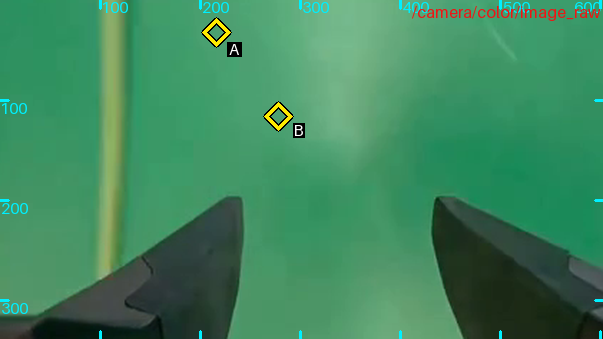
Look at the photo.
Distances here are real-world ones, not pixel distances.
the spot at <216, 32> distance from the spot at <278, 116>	37 millimeters
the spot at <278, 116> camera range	158 millimeters
